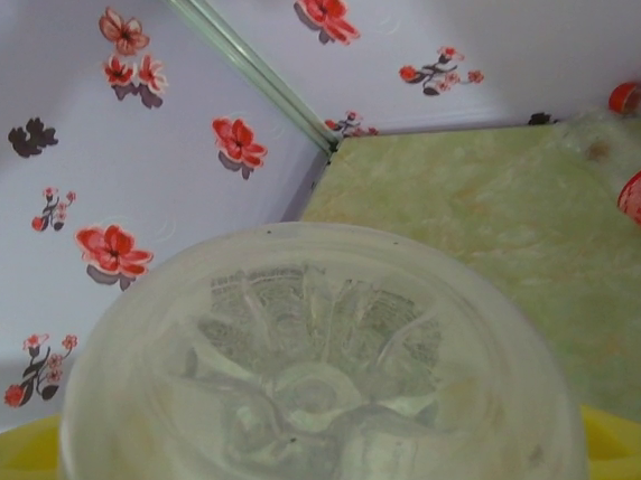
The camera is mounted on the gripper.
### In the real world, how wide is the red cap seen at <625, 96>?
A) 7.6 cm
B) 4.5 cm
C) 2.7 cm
C

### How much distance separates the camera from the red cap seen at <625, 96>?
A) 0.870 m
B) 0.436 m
B

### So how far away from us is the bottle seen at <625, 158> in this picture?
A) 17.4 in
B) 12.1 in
A

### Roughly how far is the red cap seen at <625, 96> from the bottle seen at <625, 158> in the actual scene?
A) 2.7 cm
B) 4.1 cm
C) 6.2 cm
C

